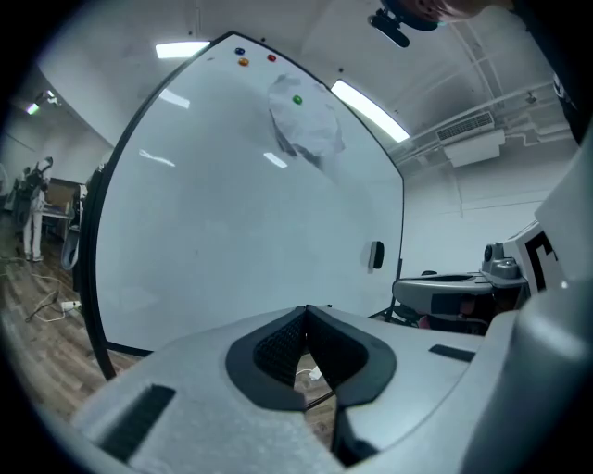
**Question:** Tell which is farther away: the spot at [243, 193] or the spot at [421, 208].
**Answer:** spot at [421, 208]

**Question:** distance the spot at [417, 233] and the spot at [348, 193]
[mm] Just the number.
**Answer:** 2901

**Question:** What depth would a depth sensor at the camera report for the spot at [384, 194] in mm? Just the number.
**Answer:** 612

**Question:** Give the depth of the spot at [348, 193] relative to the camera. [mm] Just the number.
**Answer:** 448

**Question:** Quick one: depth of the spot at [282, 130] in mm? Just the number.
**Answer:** 289

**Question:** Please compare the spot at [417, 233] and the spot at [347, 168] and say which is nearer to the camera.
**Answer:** spot at [347, 168]

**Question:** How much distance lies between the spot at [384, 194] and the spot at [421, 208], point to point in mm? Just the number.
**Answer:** 2744

